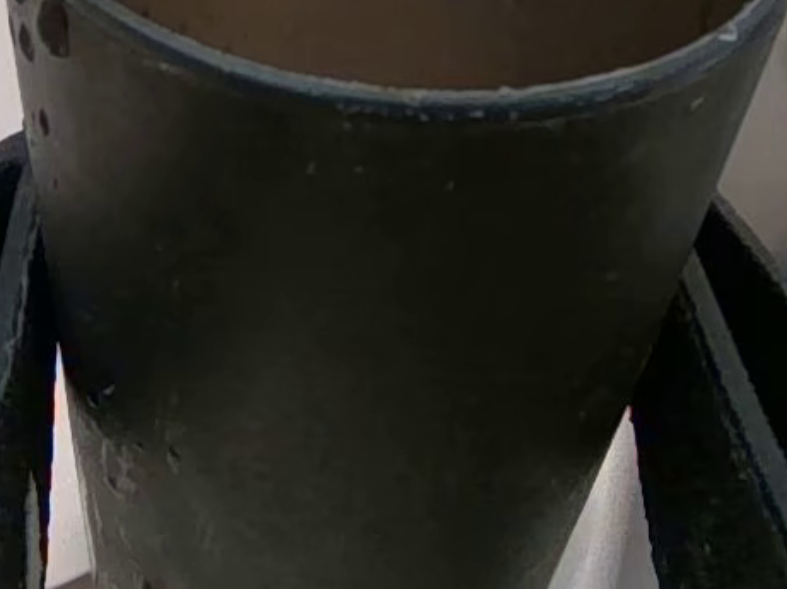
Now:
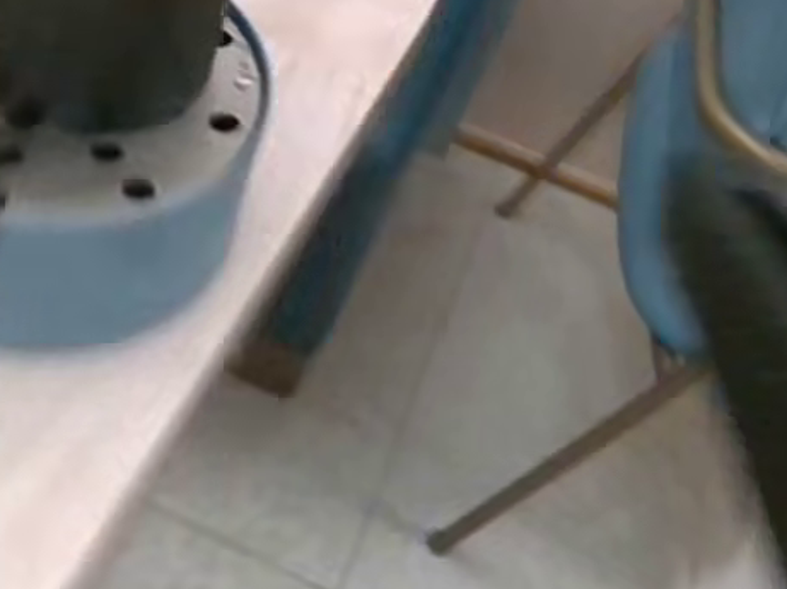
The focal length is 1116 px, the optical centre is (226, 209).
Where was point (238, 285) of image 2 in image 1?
out of view
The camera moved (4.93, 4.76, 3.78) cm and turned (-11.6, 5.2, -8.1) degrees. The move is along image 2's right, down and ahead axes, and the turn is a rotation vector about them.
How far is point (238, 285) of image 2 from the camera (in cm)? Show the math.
In image 1: out of view, so can't triangulate
Depth by eye ≈ 32.8 cm
